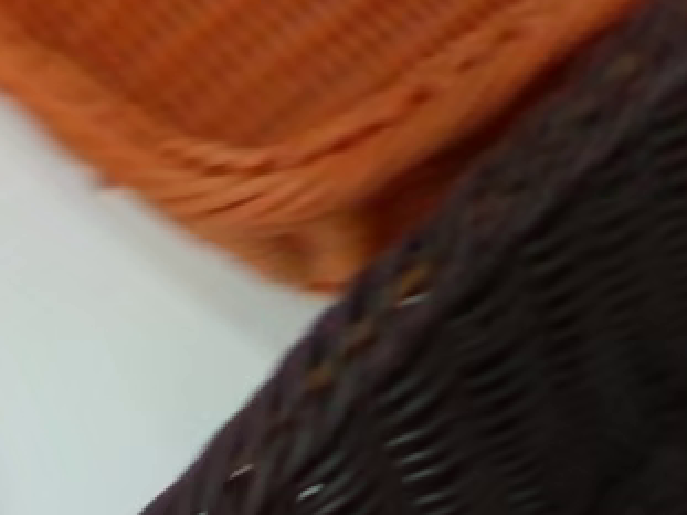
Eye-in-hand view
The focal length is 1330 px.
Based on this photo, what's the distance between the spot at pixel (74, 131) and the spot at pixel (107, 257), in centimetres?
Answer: Close to 8.9 centimetres.
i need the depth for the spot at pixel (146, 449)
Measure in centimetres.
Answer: Somewhere near 31.0 centimetres.
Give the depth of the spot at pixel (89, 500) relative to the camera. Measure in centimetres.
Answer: 30.4 centimetres from the camera.
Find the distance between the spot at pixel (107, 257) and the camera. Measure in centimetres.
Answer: Looks like 34.4 centimetres.
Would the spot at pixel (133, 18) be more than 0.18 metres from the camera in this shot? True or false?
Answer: True
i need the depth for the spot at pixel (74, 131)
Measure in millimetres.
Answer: I'd estimate 259 millimetres.
